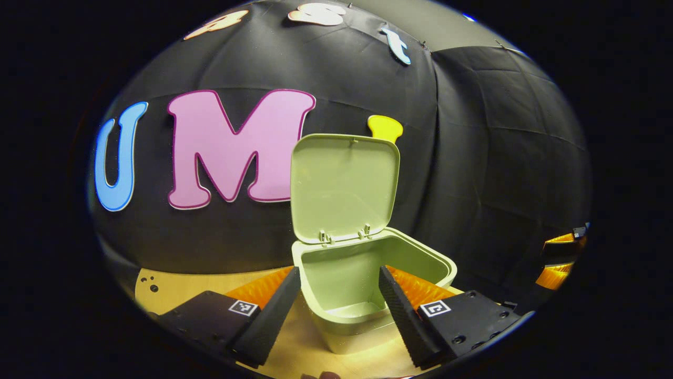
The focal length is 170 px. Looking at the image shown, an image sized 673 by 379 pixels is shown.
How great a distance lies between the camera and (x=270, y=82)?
28.8cm

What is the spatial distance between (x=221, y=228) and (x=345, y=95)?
524mm

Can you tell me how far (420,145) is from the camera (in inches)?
25.45

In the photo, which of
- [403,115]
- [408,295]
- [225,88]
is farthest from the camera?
[403,115]

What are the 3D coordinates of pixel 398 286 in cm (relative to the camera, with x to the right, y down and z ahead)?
(4.6, 7.7, 10.3)

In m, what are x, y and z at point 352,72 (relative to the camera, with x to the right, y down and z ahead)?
(0.046, -0.415, 0.376)

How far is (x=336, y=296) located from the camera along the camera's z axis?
0.333 metres

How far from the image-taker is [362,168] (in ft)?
0.907

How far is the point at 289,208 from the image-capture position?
0.429m

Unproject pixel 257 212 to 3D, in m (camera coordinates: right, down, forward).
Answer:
(-0.200, 0.049, 0.389)

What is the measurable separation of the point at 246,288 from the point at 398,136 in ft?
2.081

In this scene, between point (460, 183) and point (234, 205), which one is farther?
point (460, 183)

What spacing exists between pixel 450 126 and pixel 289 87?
2.500ft

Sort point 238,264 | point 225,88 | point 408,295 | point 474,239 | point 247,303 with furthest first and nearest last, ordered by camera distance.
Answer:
point 474,239, point 238,264, point 225,88, point 408,295, point 247,303

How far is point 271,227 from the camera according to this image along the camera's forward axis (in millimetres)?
423

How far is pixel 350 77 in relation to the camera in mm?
380

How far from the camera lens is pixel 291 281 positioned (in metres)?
0.116

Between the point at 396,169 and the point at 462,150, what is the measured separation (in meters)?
0.615

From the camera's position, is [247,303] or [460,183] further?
[460,183]

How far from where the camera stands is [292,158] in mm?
226

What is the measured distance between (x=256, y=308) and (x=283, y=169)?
1.182 ft

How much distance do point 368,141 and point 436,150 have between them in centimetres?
65.6
